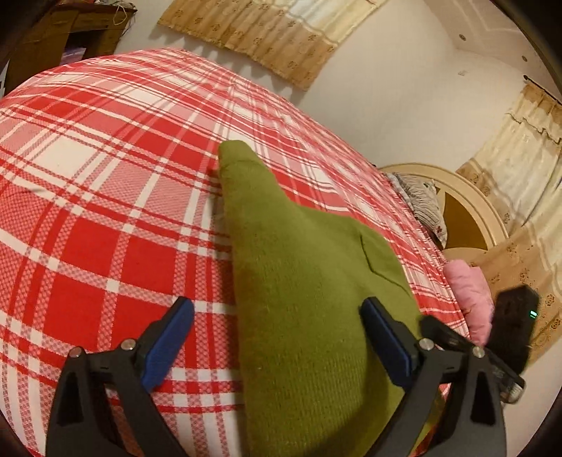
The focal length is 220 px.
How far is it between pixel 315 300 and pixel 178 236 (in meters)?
0.095

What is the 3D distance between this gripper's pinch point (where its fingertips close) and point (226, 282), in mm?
33

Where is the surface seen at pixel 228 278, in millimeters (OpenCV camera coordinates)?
(-31, 26, 140)

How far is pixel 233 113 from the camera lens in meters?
0.350

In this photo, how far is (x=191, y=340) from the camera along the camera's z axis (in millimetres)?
99

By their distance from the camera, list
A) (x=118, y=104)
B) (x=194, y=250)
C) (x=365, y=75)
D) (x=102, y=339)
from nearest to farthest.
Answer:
1. (x=102, y=339)
2. (x=194, y=250)
3. (x=118, y=104)
4. (x=365, y=75)

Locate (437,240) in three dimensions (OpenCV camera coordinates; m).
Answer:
(1.062, 0.008, 1.108)

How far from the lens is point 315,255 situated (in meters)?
0.127

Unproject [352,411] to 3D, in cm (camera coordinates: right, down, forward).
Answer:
(3.7, 8.1, 7.2)

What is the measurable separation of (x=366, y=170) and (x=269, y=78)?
1.343 metres

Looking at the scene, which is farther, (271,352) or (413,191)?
(413,191)

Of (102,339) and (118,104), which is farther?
(118,104)

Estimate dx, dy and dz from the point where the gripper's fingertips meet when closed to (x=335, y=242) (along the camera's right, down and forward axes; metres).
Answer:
(0.056, -0.033, 0.059)

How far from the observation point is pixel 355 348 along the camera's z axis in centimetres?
9.1

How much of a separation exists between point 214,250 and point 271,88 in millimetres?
2040

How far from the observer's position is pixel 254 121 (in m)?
0.390

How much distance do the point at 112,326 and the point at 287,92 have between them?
2151 mm

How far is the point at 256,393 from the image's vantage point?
82 mm

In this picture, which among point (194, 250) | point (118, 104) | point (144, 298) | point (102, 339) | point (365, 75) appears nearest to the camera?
point (102, 339)

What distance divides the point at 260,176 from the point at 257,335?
4.54 inches

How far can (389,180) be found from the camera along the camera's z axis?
4.555 ft

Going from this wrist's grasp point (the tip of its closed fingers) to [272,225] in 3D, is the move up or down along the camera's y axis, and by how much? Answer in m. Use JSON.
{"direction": "up", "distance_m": 0.043}

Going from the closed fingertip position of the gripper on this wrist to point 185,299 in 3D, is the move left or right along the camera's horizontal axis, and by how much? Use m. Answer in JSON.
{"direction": "left", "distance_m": 0.045}

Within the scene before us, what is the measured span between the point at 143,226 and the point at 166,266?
3.1 centimetres

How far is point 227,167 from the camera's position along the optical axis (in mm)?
166

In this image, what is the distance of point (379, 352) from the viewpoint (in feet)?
0.285
